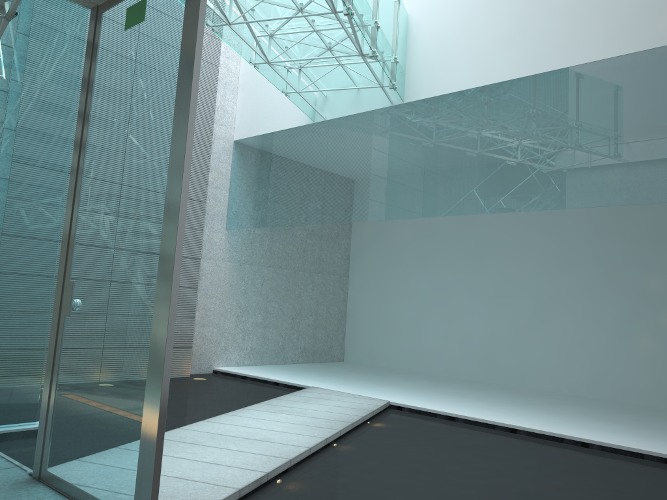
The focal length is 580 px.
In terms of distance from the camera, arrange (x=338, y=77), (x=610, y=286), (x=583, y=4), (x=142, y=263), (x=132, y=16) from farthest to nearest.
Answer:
1. (x=610, y=286)
2. (x=338, y=77)
3. (x=583, y=4)
4. (x=132, y=16)
5. (x=142, y=263)

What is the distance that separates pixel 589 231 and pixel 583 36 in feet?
8.65

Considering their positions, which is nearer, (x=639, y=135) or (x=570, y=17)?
(x=639, y=135)

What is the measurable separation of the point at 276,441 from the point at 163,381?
1.54 m

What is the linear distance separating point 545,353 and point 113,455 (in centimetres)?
541

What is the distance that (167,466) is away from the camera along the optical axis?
263 centimetres

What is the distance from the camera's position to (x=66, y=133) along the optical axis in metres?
2.64

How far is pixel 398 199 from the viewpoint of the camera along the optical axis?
16.9 feet

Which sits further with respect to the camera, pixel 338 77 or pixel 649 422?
pixel 338 77

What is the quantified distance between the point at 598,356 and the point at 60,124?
18.2ft

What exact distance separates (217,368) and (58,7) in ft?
14.6

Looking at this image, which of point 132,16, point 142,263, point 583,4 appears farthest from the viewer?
point 583,4

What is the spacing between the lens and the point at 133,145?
2.21 m

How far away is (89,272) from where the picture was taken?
7.55ft

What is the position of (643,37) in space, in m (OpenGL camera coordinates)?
(2.14, 1.33, -3.98)

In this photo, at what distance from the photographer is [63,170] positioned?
261cm

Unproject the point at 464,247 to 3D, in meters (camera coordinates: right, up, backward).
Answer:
(1.64, -0.22, -7.22)

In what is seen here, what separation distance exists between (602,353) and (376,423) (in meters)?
3.05

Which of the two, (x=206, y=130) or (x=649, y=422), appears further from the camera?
(x=206, y=130)

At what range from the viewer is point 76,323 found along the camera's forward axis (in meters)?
2.31

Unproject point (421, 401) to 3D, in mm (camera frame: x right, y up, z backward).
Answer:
(769, -1493, -5028)

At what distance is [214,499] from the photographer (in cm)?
224

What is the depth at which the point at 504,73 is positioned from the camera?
4.64 metres
